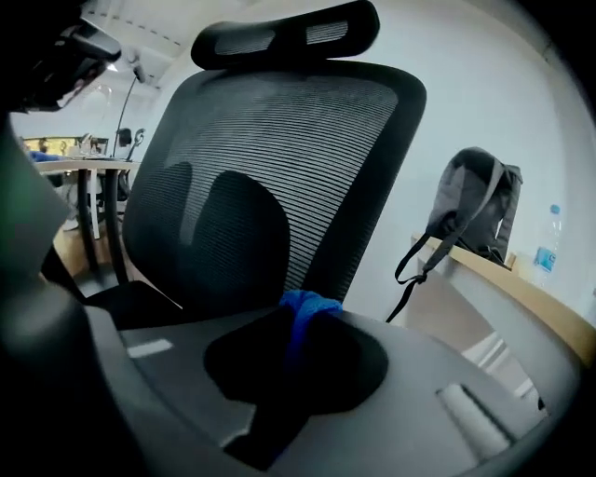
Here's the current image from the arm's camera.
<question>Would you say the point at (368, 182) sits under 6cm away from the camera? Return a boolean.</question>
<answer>false</answer>
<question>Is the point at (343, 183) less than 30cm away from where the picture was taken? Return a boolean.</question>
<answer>true</answer>
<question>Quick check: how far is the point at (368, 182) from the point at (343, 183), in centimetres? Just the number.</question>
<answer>2.9</answer>
